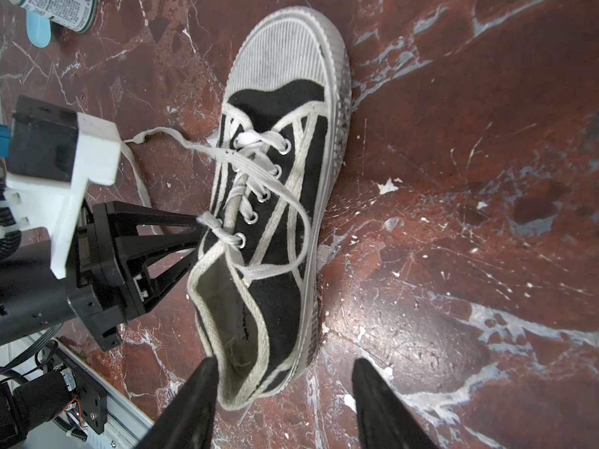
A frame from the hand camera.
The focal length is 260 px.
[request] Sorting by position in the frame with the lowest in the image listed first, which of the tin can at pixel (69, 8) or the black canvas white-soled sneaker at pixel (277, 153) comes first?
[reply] the black canvas white-soled sneaker
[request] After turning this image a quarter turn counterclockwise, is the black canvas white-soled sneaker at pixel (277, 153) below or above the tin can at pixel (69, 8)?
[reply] above
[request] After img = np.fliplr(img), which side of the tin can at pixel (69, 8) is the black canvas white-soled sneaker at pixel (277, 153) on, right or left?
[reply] left
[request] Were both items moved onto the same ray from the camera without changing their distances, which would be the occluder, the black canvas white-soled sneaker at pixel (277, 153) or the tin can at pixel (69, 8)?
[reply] the black canvas white-soled sneaker
